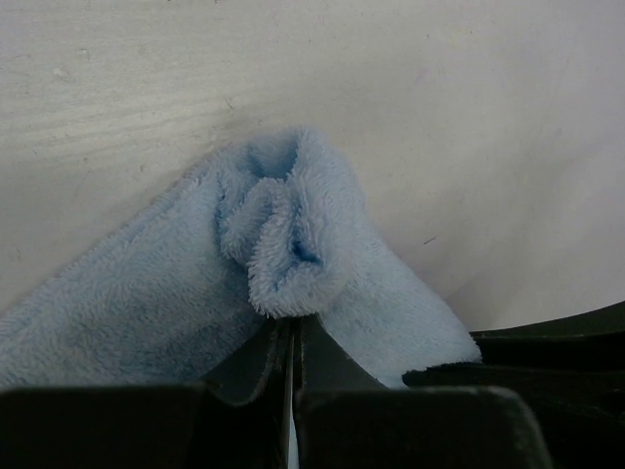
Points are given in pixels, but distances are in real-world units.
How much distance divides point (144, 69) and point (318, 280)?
0.282 feet

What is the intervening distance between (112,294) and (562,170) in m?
0.302

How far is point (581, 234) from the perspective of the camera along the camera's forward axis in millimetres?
310

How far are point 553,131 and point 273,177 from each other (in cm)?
23.1

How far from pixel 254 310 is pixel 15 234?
0.255 feet

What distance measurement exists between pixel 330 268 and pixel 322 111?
0.267 ft

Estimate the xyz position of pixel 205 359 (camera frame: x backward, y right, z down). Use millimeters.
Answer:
(-142, -39, 46)

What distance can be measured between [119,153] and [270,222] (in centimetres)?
5.2

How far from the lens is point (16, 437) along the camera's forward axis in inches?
1.22

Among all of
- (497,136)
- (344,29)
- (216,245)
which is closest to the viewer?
(216,245)

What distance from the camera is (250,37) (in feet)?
0.460

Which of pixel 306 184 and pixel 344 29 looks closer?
pixel 306 184

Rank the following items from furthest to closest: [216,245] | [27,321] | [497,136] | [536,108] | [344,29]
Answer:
[536,108], [497,136], [344,29], [216,245], [27,321]

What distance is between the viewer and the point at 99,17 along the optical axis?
11.4cm

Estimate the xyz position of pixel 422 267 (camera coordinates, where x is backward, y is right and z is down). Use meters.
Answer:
(-0.205, 0.058, 0.018)

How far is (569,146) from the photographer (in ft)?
0.930

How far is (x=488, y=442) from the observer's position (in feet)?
0.099

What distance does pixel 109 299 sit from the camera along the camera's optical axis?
4.70 inches

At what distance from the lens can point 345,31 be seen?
0.163 m

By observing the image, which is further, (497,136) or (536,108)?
(536,108)

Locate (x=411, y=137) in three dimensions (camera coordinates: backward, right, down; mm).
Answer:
(-190, 49, -48)

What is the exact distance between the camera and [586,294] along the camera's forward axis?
32.7 cm

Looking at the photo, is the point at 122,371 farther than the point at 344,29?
No
